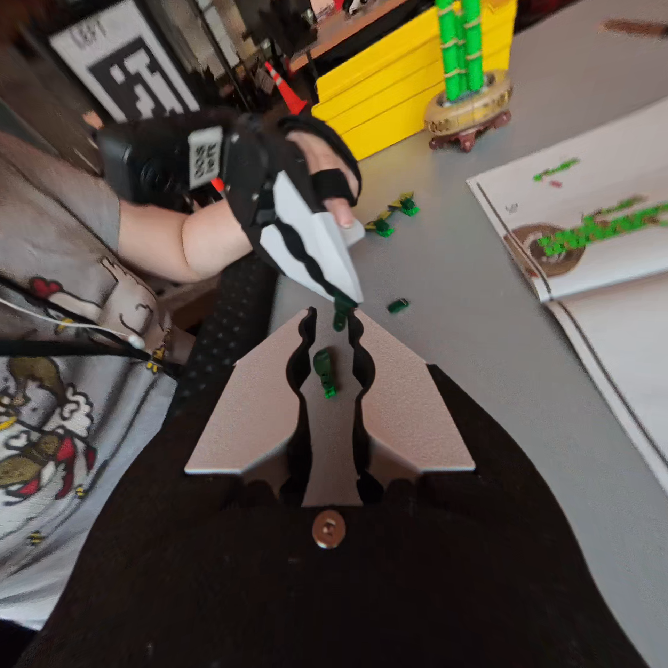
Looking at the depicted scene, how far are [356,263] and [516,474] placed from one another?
0.276 meters

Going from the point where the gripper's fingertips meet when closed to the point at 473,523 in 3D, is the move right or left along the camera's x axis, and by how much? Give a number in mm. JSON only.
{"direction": "right", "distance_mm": 27}

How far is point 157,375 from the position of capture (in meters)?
0.325

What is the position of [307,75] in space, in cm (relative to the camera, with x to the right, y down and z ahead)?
(-14.2, -138.2, 149.9)

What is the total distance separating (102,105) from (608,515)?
901mm

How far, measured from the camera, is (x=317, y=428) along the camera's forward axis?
21.3cm

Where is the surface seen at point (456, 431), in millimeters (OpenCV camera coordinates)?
(32, 25, 72)

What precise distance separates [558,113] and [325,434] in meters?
0.434

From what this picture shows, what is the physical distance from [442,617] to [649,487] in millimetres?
151

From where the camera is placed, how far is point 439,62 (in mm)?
382

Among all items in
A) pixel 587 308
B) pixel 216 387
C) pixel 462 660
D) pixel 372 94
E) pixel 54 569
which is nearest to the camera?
pixel 462 660

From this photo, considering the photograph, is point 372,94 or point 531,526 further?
point 372,94

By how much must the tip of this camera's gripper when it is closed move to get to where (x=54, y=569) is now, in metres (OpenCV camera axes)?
(-0.256, 0.230, 0.105)

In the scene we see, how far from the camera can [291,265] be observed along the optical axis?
21.5cm

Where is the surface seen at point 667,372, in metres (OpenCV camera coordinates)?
(0.170, 0.020, 0.143)

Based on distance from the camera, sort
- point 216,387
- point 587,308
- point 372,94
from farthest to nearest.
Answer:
point 372,94 > point 587,308 > point 216,387

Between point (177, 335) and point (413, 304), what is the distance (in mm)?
326

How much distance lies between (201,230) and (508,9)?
47.2cm

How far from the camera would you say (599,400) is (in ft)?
0.490

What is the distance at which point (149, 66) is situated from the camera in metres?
0.603

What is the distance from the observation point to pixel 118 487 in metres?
0.061

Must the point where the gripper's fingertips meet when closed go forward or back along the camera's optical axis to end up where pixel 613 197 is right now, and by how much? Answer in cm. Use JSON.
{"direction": "forward", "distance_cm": 6.6}

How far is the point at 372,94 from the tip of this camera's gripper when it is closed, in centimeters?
42.3

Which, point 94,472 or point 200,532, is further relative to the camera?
point 94,472

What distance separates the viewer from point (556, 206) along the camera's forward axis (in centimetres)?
24.0

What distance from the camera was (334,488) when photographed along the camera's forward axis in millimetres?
182

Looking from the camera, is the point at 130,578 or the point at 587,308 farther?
the point at 587,308
